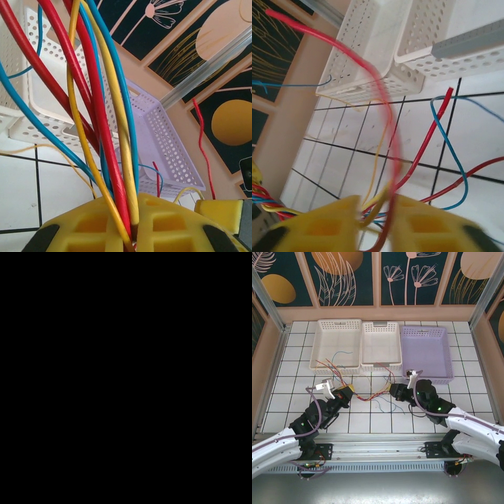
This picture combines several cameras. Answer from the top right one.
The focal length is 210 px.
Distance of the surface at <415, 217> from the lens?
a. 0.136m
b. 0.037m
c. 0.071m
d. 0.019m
c
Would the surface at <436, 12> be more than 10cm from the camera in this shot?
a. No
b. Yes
b
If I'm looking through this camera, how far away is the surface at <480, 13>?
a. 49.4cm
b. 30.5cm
b
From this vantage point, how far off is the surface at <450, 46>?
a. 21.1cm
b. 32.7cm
a
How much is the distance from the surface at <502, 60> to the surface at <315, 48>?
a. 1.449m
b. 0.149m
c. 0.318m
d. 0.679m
d
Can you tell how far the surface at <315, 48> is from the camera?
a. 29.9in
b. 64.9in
a
